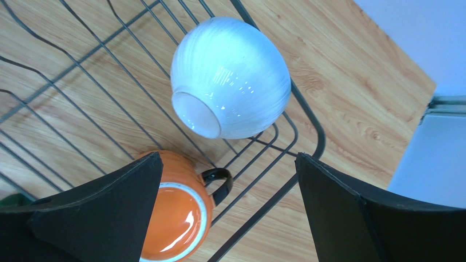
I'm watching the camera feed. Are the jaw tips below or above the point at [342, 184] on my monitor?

above

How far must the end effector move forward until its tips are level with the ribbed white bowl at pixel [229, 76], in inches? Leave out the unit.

2.4

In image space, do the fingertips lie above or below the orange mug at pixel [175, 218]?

above

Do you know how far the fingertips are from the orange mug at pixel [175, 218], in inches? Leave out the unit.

3.2

